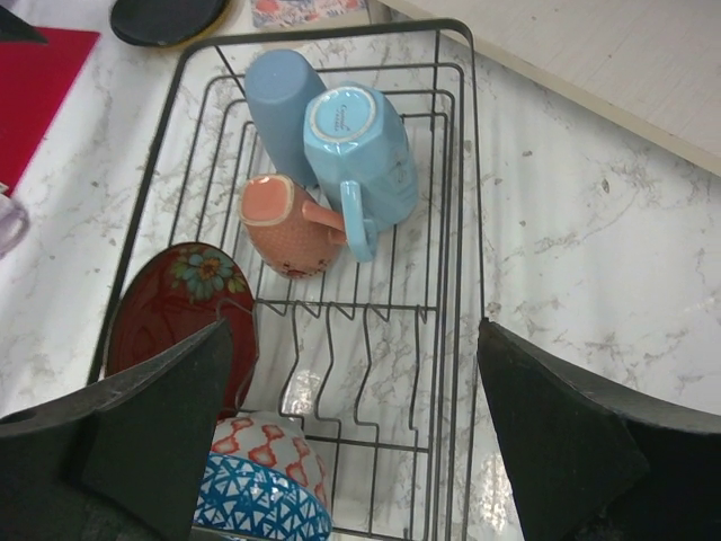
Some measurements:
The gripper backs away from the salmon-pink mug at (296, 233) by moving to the right.
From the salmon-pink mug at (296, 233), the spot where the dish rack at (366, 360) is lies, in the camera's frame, 0.05 m right, 0.10 m down and 0.05 m forward.
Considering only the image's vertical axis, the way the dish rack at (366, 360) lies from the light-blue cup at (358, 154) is down.
